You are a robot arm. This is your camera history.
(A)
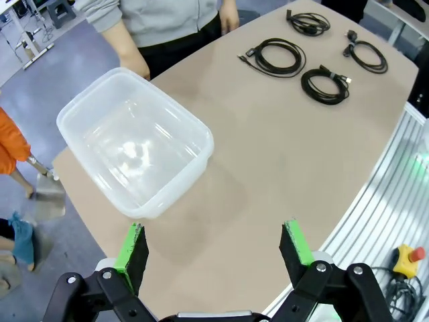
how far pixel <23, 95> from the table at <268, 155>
Somewhere around 2.77 m.
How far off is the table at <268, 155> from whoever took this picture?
Close to 0.53 m.
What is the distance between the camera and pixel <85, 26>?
Roughly 2.46 m.
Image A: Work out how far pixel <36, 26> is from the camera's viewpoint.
Roughly 2.77 m.
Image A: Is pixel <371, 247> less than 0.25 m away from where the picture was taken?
No.
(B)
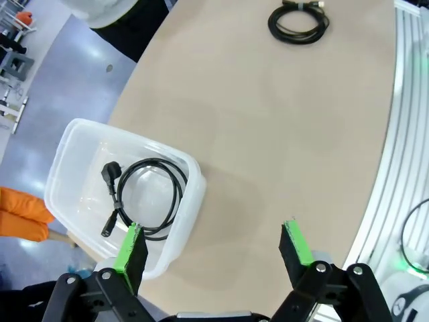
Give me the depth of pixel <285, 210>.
Roughly 0.40 m.
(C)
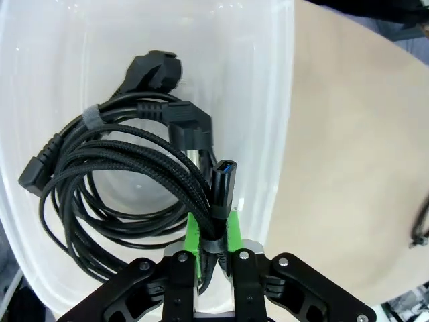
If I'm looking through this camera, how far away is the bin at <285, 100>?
The camera is 0.15 m from the bin at <285, 100>.
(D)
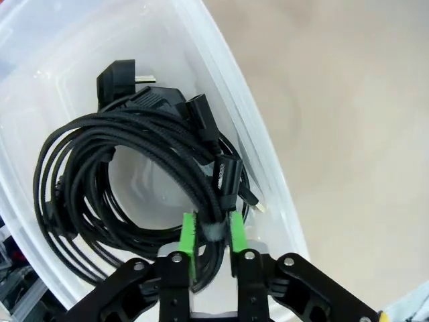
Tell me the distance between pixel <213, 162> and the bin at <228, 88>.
I'd say 0.05 m.
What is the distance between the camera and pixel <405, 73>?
Maybe 0.22 m.
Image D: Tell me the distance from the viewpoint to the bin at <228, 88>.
It's 0.13 m away.
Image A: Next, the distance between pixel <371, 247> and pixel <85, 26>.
Around 3.47 m.
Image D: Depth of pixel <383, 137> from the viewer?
Estimated at 0.24 m.
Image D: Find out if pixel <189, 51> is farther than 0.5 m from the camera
No.
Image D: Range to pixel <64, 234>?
Somewhere near 0.18 m.
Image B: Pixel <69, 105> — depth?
It's 2.00 m away.
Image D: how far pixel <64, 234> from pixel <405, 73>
Straight line: 0.41 m.
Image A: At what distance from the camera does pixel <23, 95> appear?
Pixel <23, 95> sits about 2.01 m away.
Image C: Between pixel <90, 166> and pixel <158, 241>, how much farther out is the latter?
0.15 m farther.
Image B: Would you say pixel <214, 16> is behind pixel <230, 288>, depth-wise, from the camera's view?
Yes.
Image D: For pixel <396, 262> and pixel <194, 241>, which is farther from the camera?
Pixel <396, 262> is the more distant one.
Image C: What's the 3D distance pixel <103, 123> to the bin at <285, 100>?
Looks like 0.13 m.
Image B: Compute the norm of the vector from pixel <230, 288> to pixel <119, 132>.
It's about 0.34 m.
